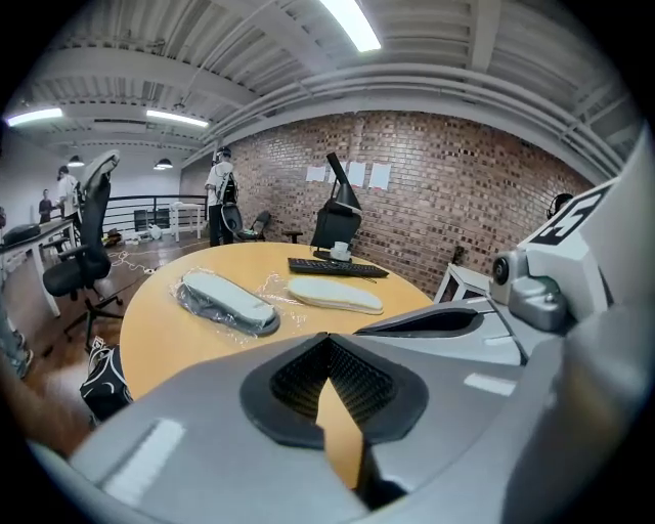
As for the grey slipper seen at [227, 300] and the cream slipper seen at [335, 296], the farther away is the cream slipper.
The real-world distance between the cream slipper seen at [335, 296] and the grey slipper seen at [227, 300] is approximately twenty-six centimetres.
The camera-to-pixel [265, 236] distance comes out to two hundred eighty centimetres.
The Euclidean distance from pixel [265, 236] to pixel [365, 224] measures one hundred ninety centimetres.
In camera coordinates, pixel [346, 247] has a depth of eighty-two centimetres.
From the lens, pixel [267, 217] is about two hundred forty-nine centimetres away.
